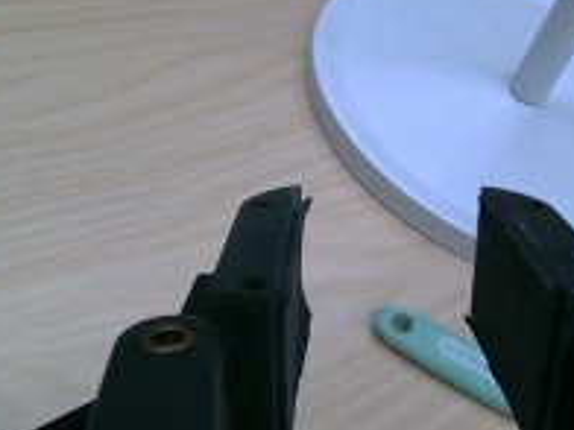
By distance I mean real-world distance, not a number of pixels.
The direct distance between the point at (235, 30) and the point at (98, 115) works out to 8.4 cm.
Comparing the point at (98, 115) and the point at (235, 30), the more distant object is the point at (235, 30).
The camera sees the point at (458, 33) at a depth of 31.8 cm.
